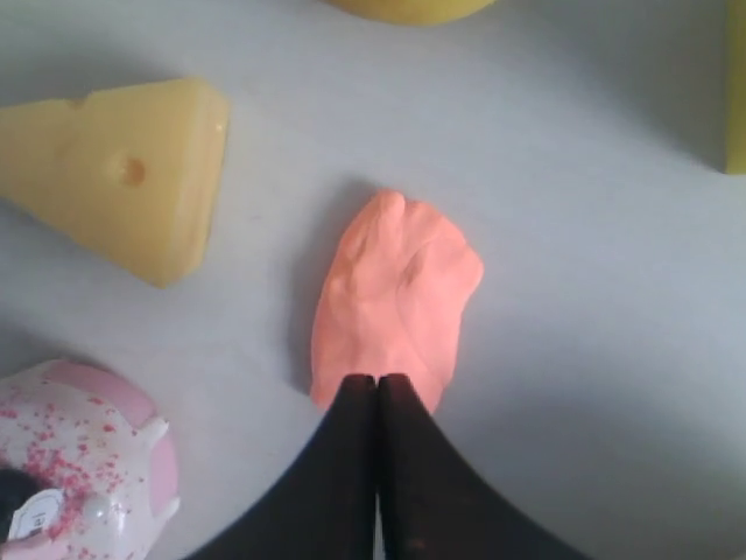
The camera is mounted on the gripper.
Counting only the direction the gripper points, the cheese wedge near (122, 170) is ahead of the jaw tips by 4.8 cm.
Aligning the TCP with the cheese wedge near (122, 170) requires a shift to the left.
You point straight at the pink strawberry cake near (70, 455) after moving 7.9 cm left and 2.7 cm down.
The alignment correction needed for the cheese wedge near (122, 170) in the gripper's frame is 6.5 cm left and 4.2 cm up.
